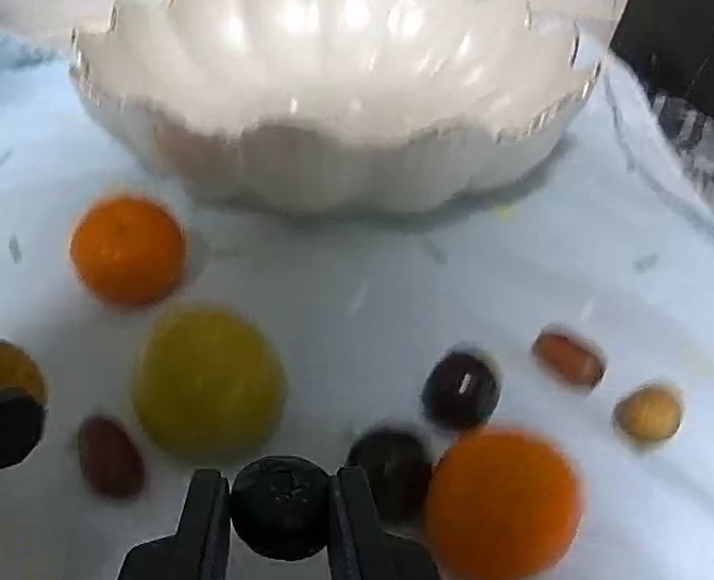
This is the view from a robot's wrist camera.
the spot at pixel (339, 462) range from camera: 20.1 centimetres
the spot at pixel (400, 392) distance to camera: 22.6 centimetres
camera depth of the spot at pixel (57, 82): 41.9 centimetres
